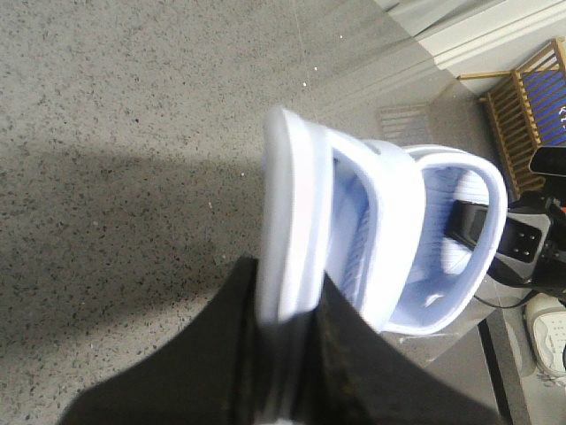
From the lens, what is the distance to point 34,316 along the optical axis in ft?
0.731

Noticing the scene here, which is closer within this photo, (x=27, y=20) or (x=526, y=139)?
(x=27, y=20)

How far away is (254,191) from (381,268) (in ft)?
0.802

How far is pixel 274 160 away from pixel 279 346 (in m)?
0.043

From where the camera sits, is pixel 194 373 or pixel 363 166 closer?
pixel 194 373

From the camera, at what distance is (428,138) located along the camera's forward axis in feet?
2.939

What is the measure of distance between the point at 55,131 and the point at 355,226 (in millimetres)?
190

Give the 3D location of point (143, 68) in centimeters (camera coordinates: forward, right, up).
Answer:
(32.7, -10.5, 9.3)

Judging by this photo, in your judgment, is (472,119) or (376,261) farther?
(472,119)

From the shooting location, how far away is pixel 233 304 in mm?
93

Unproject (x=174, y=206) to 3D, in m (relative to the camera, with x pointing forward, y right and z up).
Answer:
(0.315, -0.079, -0.010)

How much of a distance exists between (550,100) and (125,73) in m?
1.320

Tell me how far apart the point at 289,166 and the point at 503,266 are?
0.277 metres

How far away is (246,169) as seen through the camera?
0.393 metres

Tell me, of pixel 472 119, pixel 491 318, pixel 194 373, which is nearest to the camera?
pixel 194 373

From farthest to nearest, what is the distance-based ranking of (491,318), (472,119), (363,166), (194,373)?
(472,119), (491,318), (363,166), (194,373)

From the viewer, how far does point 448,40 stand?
3.481 feet

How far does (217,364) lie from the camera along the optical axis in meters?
0.068

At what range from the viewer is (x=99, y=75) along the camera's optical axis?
0.964 ft

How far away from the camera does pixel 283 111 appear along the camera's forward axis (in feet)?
0.373

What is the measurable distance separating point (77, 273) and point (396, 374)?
0.729ft

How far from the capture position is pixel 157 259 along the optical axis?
11.45 inches

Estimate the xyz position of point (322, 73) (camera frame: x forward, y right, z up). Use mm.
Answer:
(576, 51, 157)
